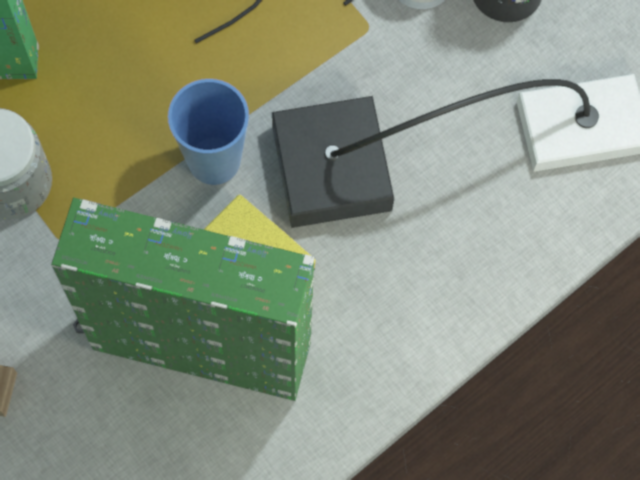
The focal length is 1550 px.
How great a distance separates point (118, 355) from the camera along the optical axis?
1.474m

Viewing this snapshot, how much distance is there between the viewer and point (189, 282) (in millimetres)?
1223

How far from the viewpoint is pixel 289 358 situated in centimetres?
131.6

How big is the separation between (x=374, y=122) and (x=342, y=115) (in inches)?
1.27

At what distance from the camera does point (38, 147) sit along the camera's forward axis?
4.783ft

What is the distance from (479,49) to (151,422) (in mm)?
505

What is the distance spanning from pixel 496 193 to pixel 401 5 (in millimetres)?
226

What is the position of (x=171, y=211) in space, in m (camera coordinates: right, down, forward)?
(-0.146, -0.028, 1.527)

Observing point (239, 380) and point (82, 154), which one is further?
point (82, 154)

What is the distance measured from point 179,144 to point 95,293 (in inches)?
8.62

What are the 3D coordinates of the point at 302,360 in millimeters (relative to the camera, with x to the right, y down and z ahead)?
(-16, 110, 1417)

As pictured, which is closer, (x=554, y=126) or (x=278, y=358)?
(x=278, y=358)

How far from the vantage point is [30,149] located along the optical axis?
4.715 ft

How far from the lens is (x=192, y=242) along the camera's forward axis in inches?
48.55

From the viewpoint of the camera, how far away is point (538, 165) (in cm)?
152.9

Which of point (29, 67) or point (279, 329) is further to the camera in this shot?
point (29, 67)

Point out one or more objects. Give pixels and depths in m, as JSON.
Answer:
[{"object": "cup", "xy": [210, 127], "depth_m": 1.529}]

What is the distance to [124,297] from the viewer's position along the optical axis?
1.264 meters
